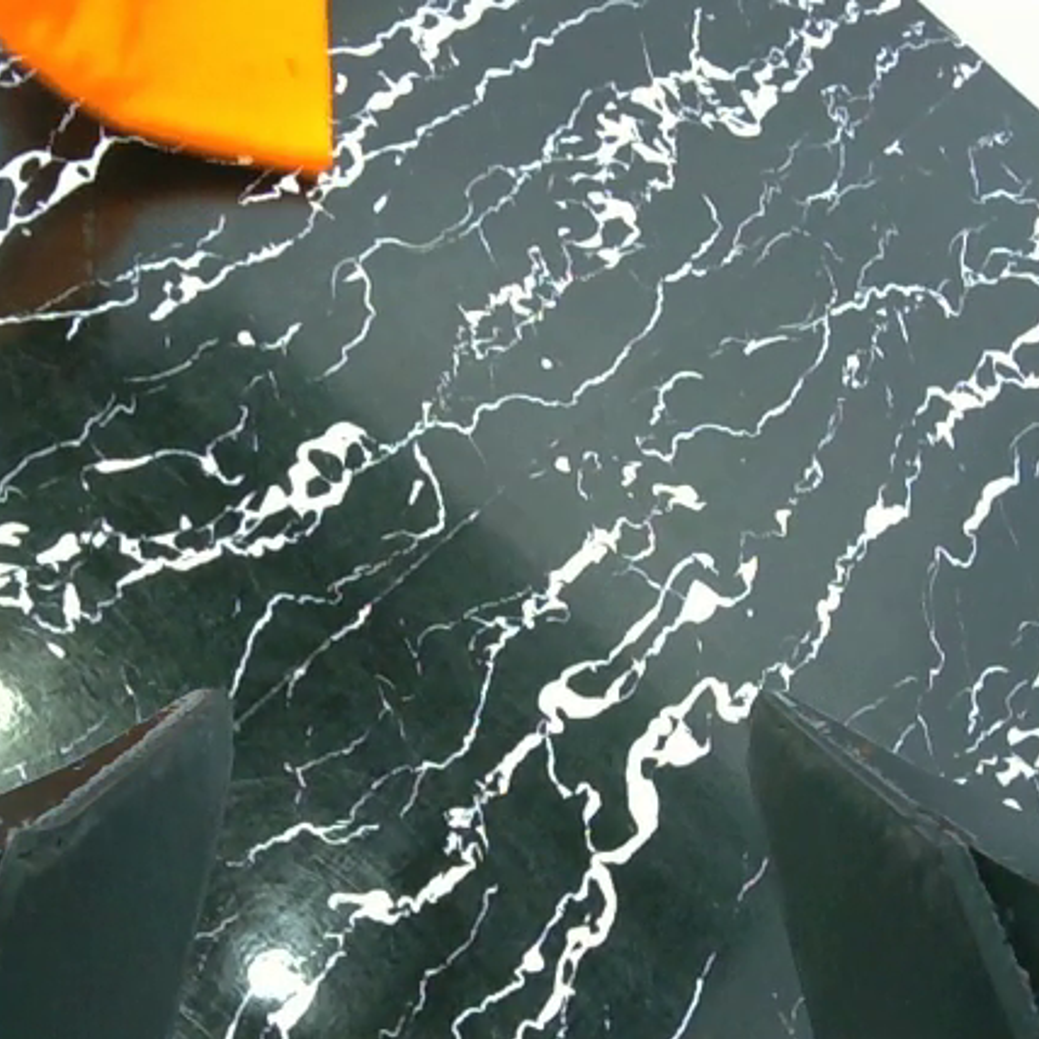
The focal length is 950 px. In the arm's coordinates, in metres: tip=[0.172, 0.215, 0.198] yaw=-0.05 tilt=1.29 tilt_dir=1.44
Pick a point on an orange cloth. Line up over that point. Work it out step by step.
Orange cloth: pixel (226, 78)
Spot straight below the gripper: (352, 868)
Offset right in the picture ≈ -0.072 m
Offset up in the picture ≈ 0.306 m
Picture right, in the arm's axes = (cos(yaw), sin(yaw)) = (cos(-0.05), sin(-0.05)) = (0.999, -0.050)
Picture up, in the arm's axes = (-sin(yaw), cos(yaw)) = (0.050, 0.999)
Move = offset right × picture right + offset up × picture up = -0.072 × (0.999, -0.050) + 0.306 × (0.050, 0.999) = (-0.057, 0.309) m
New position = tip + move = (0.172, 0.215) + (-0.057, 0.309) = (0.115, 0.524) m
Length of the move = √((-0.057)² + 0.309²) = 0.314 m
Already lined up (within 0.02 m)? 0.314 ≥ 0.02, so no
